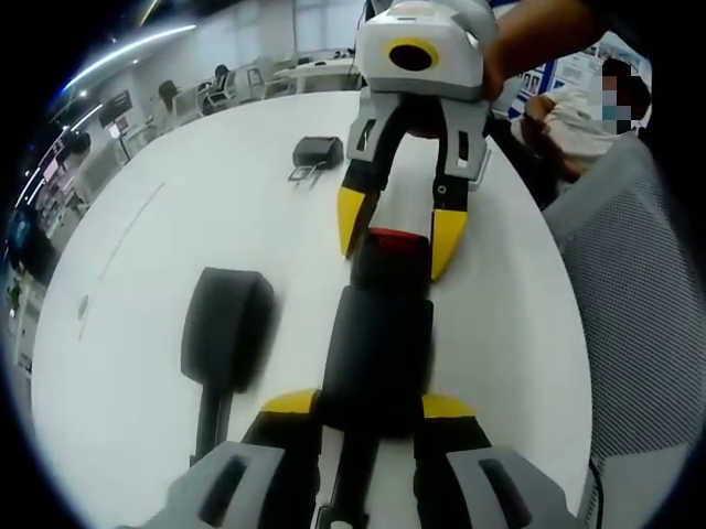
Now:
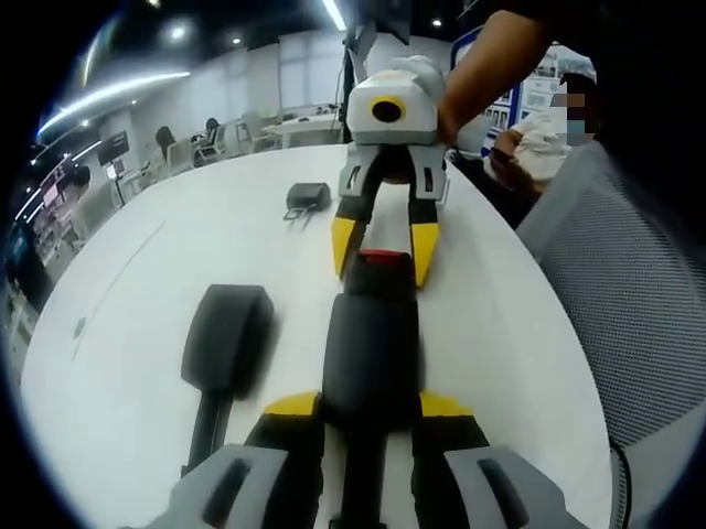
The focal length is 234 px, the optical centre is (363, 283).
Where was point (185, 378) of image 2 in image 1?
[184, 372]
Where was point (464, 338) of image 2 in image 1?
[475, 340]
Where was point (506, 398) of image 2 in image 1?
[505, 410]
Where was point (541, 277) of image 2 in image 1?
[563, 273]
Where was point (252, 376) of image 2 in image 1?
[251, 367]
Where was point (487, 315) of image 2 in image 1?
[502, 315]
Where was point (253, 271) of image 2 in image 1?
[253, 243]
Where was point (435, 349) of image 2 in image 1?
[443, 351]
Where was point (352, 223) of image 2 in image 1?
[361, 196]
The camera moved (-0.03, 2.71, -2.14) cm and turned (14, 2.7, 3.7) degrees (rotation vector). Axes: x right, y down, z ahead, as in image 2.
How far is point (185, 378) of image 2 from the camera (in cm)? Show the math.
Same point in image 1: (184, 372)
Lens distortion: too large to triangulate
Depth by eye: about 10.5 cm
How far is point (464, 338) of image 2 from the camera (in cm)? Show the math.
Same point in image 1: (475, 340)
Lens distortion: too large to triangulate
Depth by eye: about 15.1 cm
